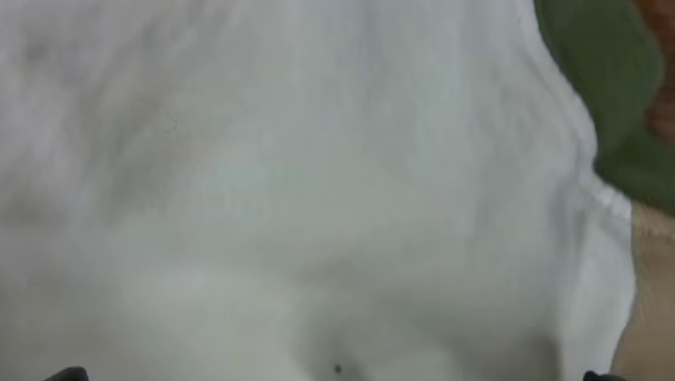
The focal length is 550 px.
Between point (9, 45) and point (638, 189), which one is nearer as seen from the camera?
point (638, 189)

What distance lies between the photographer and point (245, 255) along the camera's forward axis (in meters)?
0.14

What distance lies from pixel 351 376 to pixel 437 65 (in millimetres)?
76

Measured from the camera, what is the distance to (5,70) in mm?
146

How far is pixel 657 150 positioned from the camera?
0.370 ft

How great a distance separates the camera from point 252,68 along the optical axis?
0.13 meters

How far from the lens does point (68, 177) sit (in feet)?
0.48

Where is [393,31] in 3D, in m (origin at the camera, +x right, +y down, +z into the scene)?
(0.013, -0.035, 0.123)

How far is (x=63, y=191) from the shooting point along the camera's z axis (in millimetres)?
146

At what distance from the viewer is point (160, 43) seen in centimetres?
13.6

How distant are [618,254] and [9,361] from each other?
16.1 centimetres

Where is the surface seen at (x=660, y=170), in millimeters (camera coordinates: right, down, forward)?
(67, -4, 113)

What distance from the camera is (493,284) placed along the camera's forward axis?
121mm

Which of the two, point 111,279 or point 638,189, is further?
point 111,279

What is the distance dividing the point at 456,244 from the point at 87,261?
9.6 cm

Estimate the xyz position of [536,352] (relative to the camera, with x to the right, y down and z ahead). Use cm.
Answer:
(4.4, 3.6, 12.1)

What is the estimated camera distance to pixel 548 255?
0.12 m

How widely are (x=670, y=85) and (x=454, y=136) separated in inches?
1.77

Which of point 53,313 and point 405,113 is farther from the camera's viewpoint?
point 53,313

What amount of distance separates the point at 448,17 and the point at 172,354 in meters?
0.11

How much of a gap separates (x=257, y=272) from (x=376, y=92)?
5.2 centimetres
